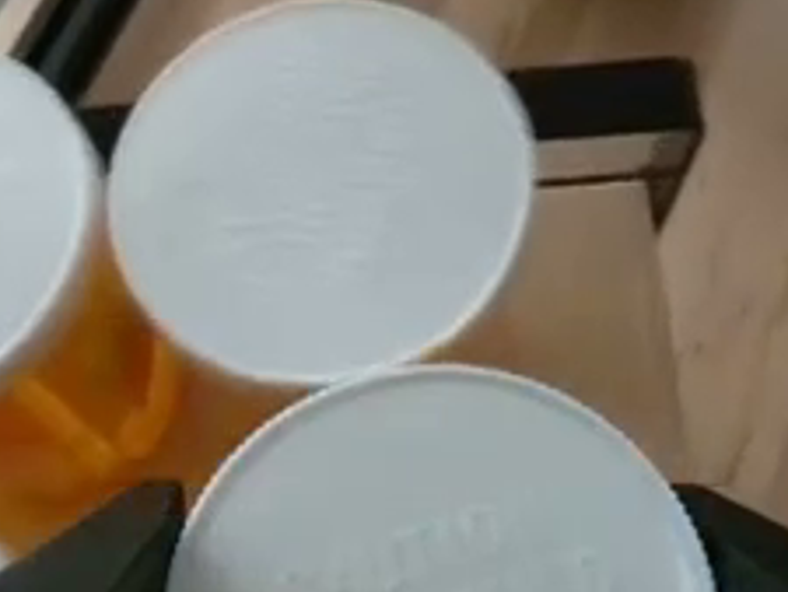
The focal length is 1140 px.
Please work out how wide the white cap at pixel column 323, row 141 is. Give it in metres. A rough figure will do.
around 0.04 metres
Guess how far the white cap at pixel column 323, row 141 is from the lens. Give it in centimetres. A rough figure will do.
around 11 centimetres
